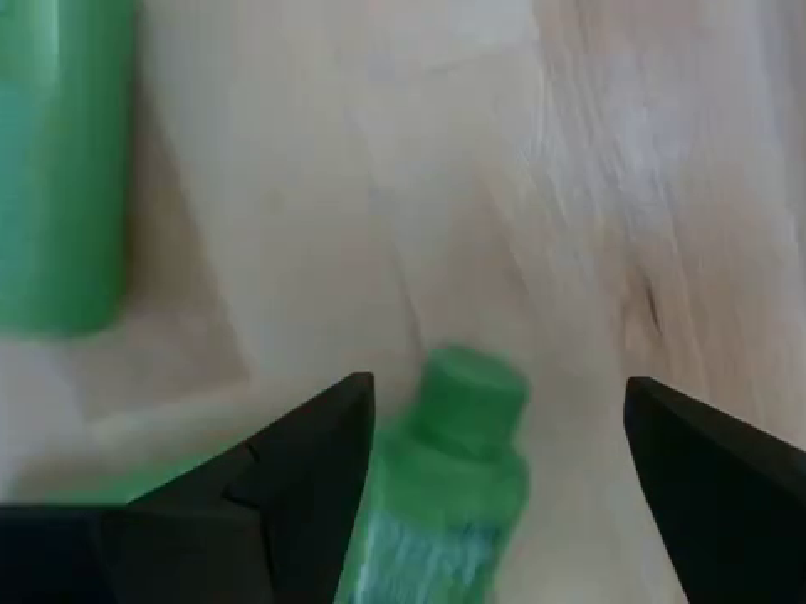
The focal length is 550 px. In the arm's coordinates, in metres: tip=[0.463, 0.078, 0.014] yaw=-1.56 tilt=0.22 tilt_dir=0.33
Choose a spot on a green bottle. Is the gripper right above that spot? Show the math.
Green bottle: at (20, 59)
Going straight down, the gripper lands at: (501, 385)
Gap right in the picture ≈ -0.090 m
Gap up in the picture ≈ 0.064 m
Picture right, in the arm's axes = (cos(yaw), sin(yaw)) = (cos(-1.56), sin(-1.56)) = (0.011, -1.000)
Picture up, in the arm's axes = (-sin(yaw), cos(yaw)) = (1.000, 0.011)
Move = gap right × picture right + gap up × picture up = -0.090 × (0.011, -1.000) + 0.064 × (1.000, 0.011) = (0.063, 0.091) m
Goal = tip + move = (0.463, 0.078) + (0.063, 0.091) = (0.526, 0.169) m
Distance to move = √(0.063² + 0.091²) = 0.111 m
Lined up (within 0.02 m)? 0.111 ≥ 0.02, so no
